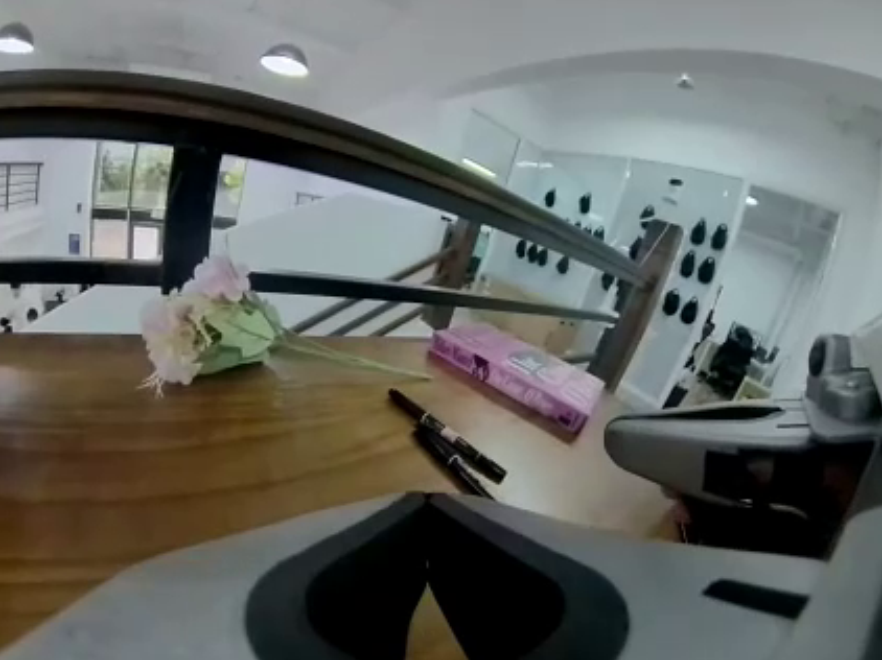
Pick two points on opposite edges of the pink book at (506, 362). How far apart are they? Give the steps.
True span: about 23.4 cm
Edge pixels: (448, 330), (592, 410)
Apparent span = sqrt((592 - 448)^2 + (410 - 330)^2) = 165 px
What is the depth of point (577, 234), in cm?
74.4
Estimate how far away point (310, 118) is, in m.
0.337
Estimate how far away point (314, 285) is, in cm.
46.5
